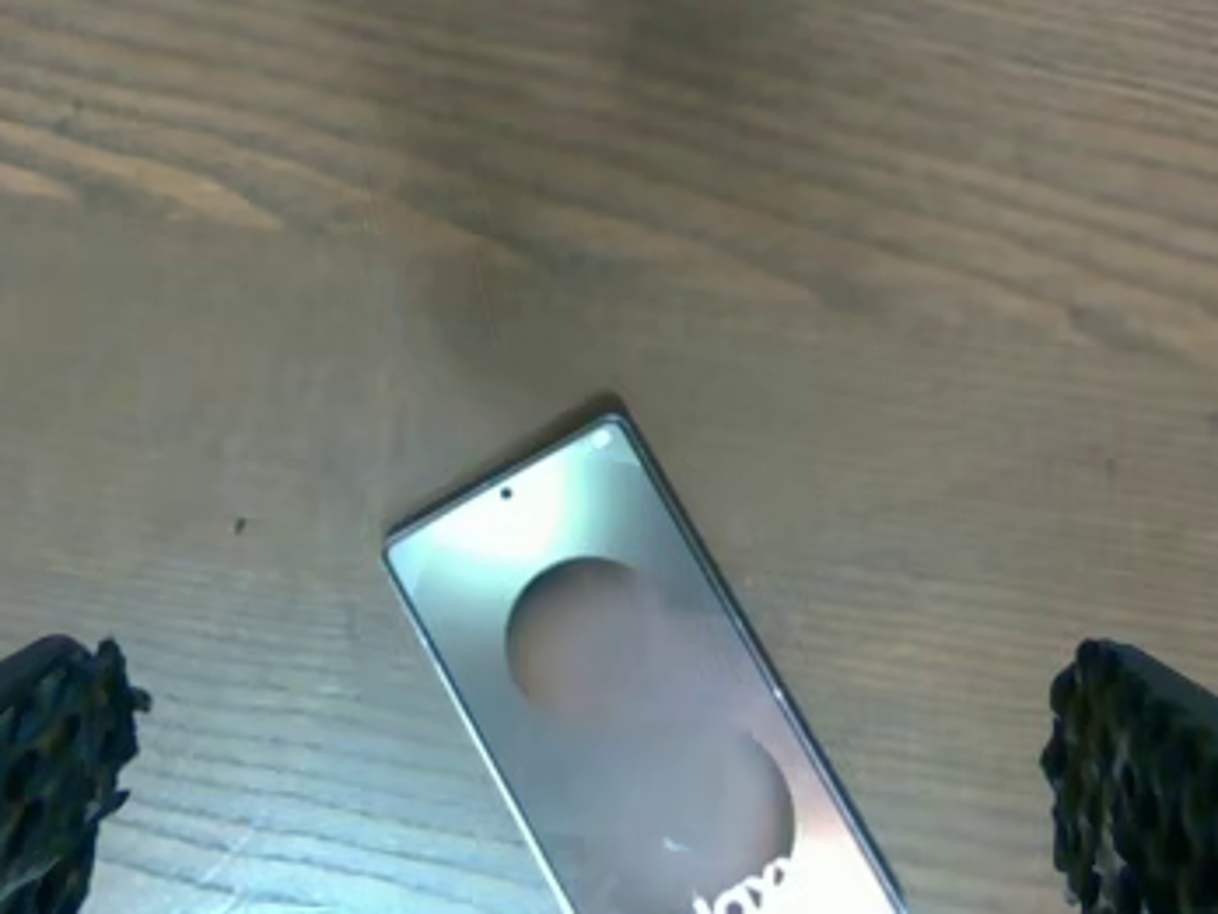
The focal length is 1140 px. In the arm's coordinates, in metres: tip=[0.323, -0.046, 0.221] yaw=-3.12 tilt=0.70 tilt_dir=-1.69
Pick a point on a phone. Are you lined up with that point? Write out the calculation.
Phone: at (673, 793)
Where the gripper would land, going straight down: (493, 619)
Offset right in the picture ≈ 0.051 m
Offset up in the picture ≈ -0.046 m
Picture right, in the arm's axes = (cos(yaw), sin(yaw)) = (cos(-3.12), sin(-3.12)) = (-1.000, -0.022)
Picture up, in the arm's axes = (-sin(yaw), cos(yaw)) = (0.022, -1.000)
Move = offset right · picture right + offset up · picture up = 0.051 · (-1.000, -0.022) + (-0.046) · (0.022, -1.000) = (-0.052, 0.045) m
New position = tip + move = (0.323, -0.046) + (-0.052, 0.045) = (0.271, -0.001) m
Length of the move = √((-0.052)² + 0.045²) = 0.069 m
Lined up (within 0.02 m)? 0.069 ≥ 0.02, so no
